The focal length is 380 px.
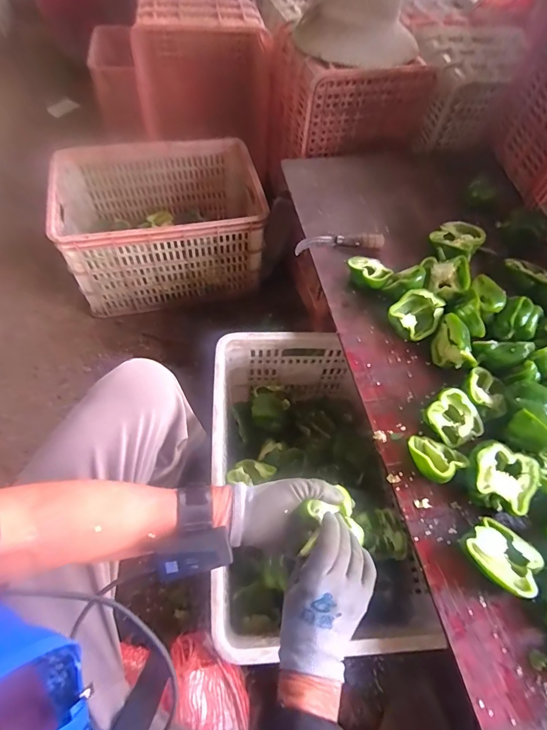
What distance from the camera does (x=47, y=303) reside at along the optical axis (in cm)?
131.3

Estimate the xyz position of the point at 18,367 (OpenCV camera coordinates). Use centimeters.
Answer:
(-77.0, 0.8, 114.3)

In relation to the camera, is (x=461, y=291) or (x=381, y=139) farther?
(x=381, y=139)

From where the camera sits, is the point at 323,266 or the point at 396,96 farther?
the point at 396,96

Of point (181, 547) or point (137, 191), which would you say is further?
point (137, 191)

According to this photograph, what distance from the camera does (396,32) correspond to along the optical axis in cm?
112.8

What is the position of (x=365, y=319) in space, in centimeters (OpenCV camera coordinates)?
(17.8, -8.8, 73.4)

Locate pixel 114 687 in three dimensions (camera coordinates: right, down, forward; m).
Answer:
(-0.168, 0.340, 0.400)

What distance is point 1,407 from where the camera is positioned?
104.8cm

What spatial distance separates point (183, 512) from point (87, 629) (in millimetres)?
172

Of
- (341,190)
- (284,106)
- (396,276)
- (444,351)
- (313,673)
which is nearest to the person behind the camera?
(313,673)

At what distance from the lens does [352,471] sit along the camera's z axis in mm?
791

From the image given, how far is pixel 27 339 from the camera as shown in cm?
121.0

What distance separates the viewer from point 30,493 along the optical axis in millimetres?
357

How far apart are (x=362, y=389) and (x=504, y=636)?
14.52 inches

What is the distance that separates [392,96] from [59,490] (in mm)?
1302

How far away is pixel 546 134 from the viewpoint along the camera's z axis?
0.938 meters

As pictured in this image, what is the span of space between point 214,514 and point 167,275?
0.913m

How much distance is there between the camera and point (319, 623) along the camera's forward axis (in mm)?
367

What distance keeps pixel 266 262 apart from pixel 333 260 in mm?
481

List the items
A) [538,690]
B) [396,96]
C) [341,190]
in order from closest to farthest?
[538,690], [341,190], [396,96]

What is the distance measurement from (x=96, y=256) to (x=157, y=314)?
26.9 cm

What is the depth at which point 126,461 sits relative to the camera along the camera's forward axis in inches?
17.85
